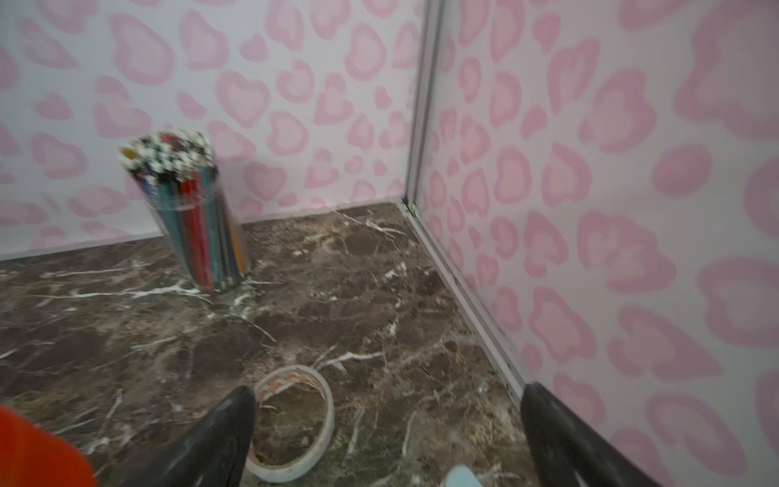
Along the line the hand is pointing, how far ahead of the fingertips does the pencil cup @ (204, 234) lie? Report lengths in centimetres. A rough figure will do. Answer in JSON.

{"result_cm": 24}

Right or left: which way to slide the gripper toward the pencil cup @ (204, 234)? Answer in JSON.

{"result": "left"}

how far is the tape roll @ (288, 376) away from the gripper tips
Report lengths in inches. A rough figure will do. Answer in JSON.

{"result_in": 10}

